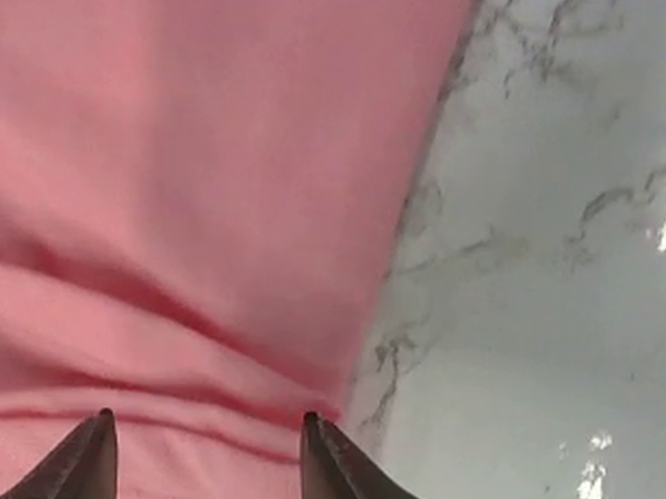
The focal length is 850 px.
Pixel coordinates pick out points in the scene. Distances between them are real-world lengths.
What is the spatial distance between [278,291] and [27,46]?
70 mm

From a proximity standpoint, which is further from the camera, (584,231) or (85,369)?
(85,369)

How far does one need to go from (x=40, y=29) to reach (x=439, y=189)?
0.083 m

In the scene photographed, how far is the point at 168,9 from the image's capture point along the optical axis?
0.159m

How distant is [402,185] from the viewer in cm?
16.2

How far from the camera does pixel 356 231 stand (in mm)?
165

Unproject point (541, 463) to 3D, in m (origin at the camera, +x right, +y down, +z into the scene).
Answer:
(0.041, 0.042, 0.171)

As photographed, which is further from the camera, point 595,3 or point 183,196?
point 183,196

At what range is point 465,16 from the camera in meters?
0.152

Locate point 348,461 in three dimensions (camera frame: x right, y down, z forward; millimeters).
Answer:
(2, 30, 120)

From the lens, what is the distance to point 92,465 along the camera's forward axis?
0.116m

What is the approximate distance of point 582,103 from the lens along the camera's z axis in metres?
0.152

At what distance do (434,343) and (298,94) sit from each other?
5.5 centimetres

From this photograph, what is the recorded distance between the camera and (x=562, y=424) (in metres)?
0.168

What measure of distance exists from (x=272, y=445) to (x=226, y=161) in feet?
0.190

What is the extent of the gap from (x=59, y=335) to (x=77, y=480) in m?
0.077

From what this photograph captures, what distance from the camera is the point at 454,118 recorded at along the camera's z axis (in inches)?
6.22

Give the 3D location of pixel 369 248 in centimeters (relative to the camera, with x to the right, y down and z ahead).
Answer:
(0.7, 0.0, 16.6)

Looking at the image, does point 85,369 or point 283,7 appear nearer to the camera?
point 283,7

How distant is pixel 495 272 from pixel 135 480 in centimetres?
8.8

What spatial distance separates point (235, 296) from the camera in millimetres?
171
